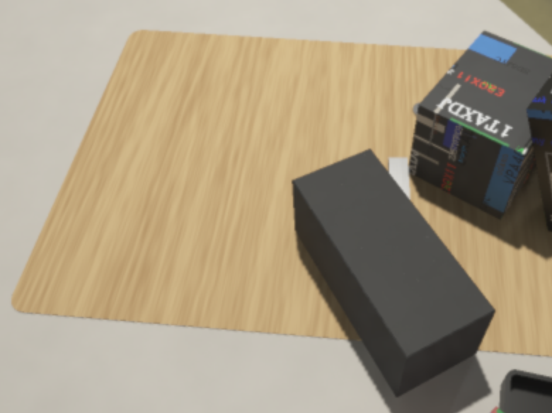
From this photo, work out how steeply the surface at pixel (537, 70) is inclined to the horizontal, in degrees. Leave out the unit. 0
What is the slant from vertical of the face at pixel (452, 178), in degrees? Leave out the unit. 0
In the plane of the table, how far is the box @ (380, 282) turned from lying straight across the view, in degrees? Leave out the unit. 65
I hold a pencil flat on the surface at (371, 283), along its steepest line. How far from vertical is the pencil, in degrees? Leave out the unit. 89
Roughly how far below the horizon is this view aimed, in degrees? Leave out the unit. 53
